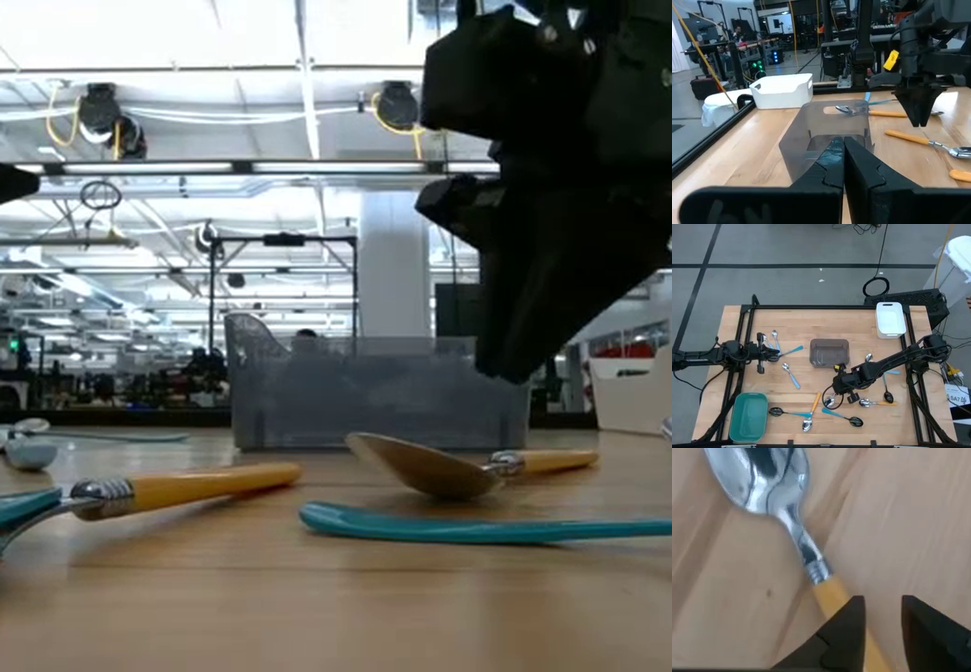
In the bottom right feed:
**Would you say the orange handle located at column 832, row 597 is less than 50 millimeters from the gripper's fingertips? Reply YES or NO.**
YES

